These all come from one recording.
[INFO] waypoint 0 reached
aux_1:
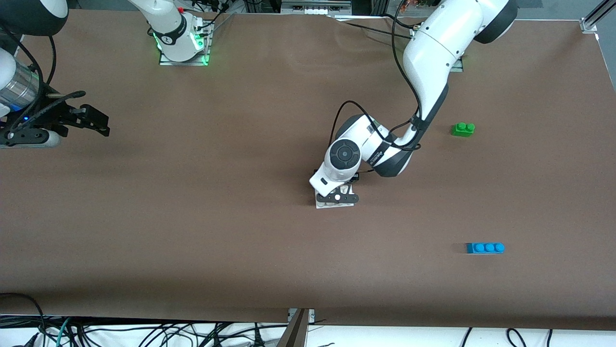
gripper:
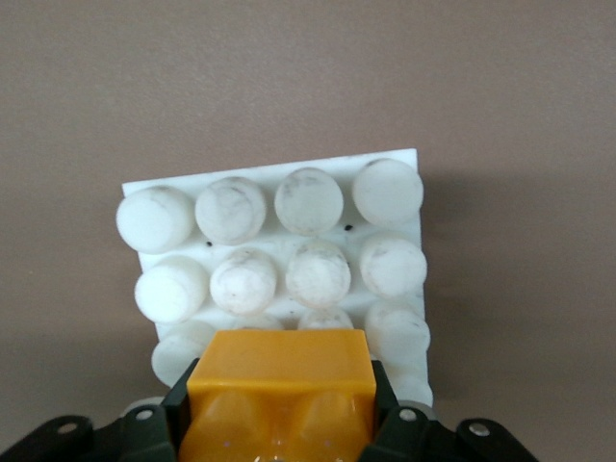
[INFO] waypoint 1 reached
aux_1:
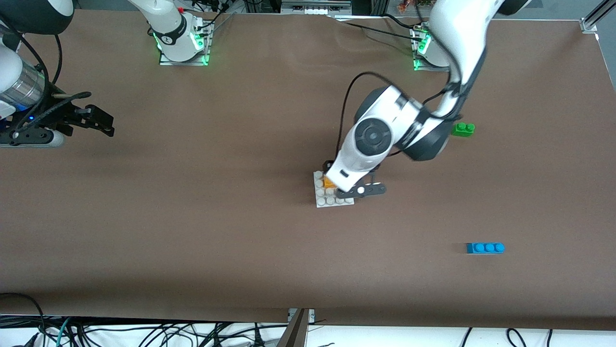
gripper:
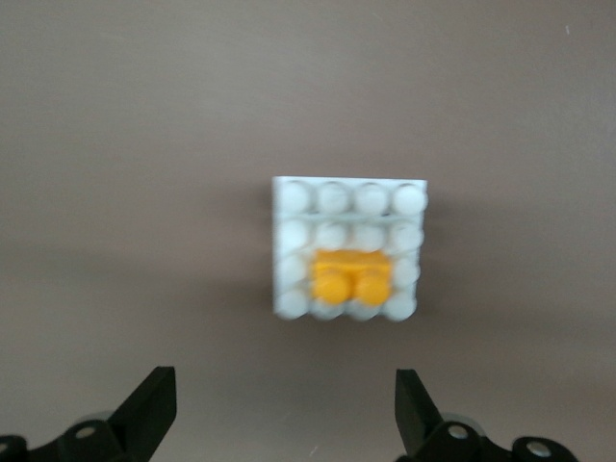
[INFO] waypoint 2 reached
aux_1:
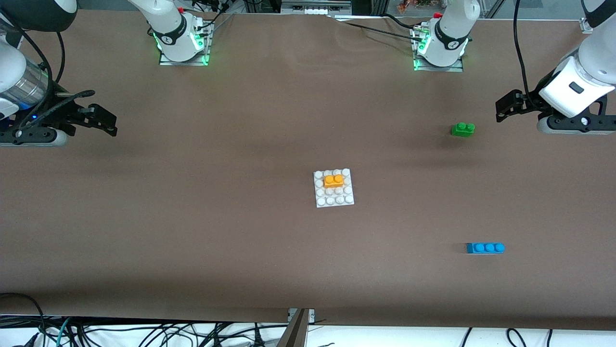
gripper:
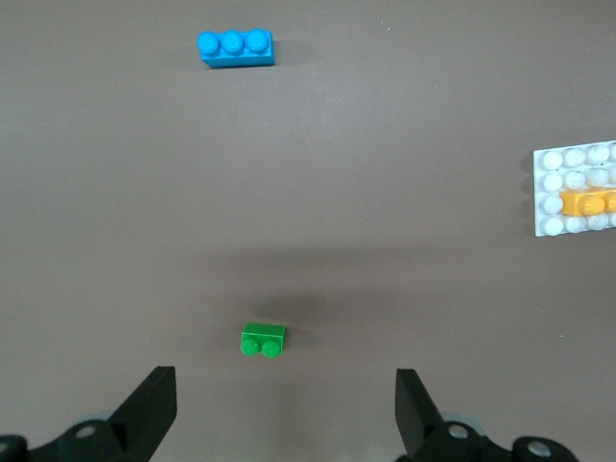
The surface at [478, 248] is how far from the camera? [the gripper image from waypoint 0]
The camera sees the surface at [478, 248] at a depth of 17.7 centimeters.
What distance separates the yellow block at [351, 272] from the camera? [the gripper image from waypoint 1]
Measured from the camera, the yellow block at [351, 272] is 30.0 centimeters away.
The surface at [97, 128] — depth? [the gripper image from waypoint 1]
The scene depth at the surface at [97, 128] is 31.1 centimeters.
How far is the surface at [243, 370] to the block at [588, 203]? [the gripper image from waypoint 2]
The distance of the surface at [243, 370] from the block at [588, 203] is about 57.5 centimeters.
